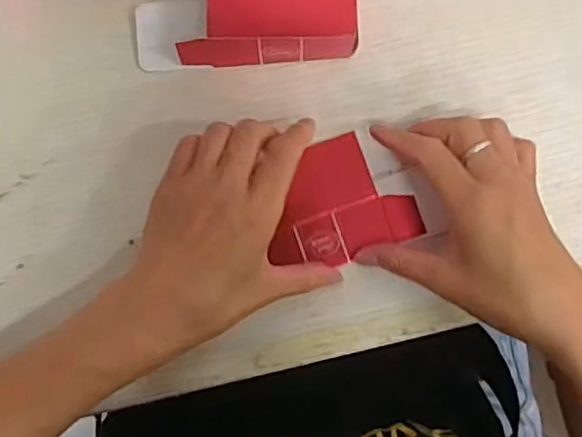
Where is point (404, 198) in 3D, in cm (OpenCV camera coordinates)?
(7.0, -1.3, 39.2)

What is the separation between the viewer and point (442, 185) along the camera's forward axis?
0.338 metres

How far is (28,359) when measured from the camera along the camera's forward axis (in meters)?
0.326

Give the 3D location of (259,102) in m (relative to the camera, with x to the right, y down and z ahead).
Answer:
(-0.022, -0.076, 0.392)

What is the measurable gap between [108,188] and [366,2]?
208 millimetres

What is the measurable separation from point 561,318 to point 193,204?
200 millimetres

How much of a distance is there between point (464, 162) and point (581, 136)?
10.5 centimetres

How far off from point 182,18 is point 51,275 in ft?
0.615

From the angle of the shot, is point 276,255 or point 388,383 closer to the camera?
point 276,255

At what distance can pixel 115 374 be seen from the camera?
0.318 metres

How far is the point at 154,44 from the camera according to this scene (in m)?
0.388

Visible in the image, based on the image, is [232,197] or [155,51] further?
[155,51]

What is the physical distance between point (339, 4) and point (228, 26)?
0.068 m

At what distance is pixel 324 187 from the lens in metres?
0.392

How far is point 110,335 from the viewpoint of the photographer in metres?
0.318

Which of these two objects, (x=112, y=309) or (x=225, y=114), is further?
(x=225, y=114)

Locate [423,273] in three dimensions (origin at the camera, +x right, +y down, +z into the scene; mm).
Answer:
(74, 30, 356)

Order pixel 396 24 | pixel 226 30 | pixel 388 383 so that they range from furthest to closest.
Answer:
pixel 388 383 → pixel 396 24 → pixel 226 30

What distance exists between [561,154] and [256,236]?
0.207 metres

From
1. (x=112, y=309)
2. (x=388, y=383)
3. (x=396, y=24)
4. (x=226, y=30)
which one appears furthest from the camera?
(x=388, y=383)

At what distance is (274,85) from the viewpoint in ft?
1.283

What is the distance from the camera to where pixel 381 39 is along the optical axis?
1.298 ft

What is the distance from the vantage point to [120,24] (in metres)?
0.387
